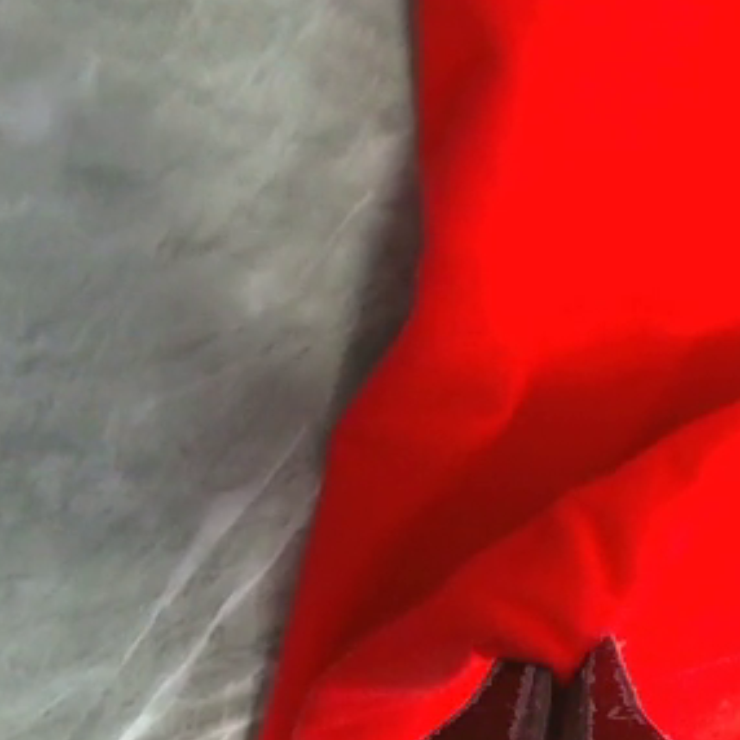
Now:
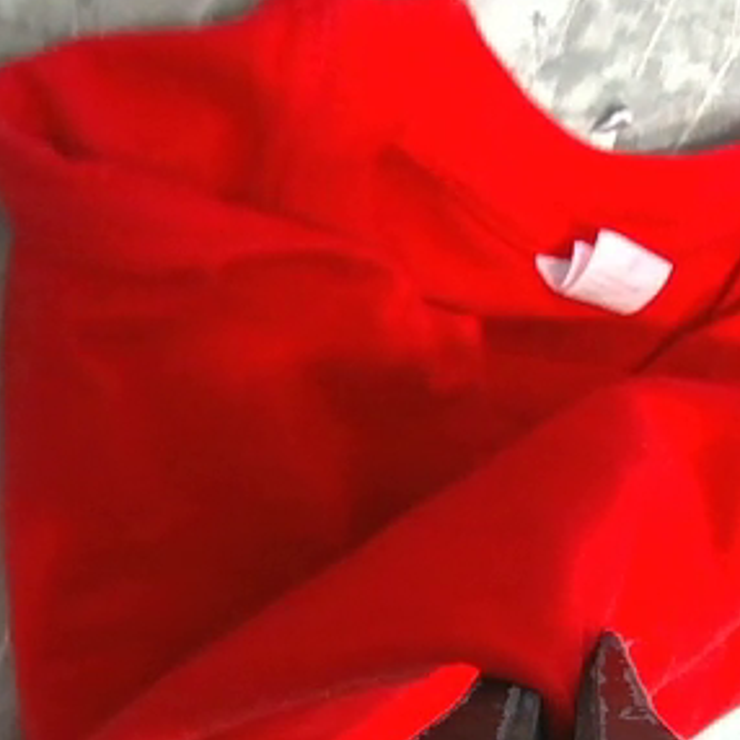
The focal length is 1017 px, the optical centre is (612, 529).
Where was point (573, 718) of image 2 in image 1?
on the gripper
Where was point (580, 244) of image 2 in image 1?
moved
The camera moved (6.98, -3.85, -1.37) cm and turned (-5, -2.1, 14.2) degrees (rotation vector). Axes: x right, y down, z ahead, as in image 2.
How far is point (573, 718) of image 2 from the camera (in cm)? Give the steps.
Same point in image 1: it moves with the camera, so can't triangulate
Depth by eye ≈ 10.6 cm
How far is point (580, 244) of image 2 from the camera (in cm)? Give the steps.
Same point in image 1: it moved, so can't triangulate
Depth by eye ≈ 23.2 cm
